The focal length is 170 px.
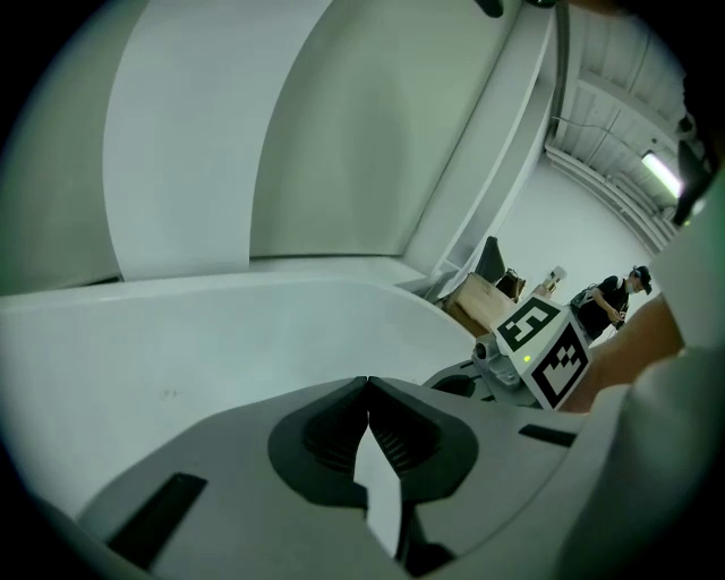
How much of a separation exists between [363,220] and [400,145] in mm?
301

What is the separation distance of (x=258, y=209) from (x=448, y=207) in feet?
2.77

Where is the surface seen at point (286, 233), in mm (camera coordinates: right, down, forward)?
(-221, -160, 446)

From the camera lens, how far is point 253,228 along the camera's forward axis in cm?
37.1

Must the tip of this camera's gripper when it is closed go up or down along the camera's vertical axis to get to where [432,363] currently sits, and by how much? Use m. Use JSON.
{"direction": "down", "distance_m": 0.143}

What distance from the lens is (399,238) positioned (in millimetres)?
863

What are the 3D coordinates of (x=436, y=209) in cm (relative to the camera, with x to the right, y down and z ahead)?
(38.4, -43.2, 81.8)

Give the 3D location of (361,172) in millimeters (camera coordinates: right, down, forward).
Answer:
(-7, -367, 472)

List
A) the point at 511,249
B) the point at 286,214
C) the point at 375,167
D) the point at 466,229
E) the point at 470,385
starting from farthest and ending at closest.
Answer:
the point at 511,249 → the point at 466,229 → the point at 375,167 → the point at 286,214 → the point at 470,385

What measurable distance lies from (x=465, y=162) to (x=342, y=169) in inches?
26.77

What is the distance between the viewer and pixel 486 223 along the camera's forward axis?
1.33 m

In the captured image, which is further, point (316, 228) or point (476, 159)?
point (476, 159)

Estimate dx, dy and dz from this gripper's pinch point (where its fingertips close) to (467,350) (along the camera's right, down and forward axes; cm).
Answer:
(25.7, 10.2, 27.9)

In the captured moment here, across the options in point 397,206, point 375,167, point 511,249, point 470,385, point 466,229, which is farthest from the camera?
point 511,249

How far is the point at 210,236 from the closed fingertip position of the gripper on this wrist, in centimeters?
27.6

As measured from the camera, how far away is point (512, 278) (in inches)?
57.07

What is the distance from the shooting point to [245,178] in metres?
0.18

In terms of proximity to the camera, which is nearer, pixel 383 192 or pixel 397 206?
pixel 383 192

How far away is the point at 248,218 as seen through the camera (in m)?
0.21

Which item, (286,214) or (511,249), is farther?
(511,249)

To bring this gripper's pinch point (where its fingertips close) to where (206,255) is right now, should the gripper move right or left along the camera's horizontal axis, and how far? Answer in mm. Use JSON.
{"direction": "left", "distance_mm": 246}

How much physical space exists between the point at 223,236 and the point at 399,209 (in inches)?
26.76

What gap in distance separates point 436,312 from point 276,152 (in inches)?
21.22

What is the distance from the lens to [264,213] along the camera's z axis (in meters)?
0.37

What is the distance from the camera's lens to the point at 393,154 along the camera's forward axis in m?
0.49

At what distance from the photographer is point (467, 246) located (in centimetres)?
149.3

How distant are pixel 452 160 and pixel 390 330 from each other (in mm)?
895
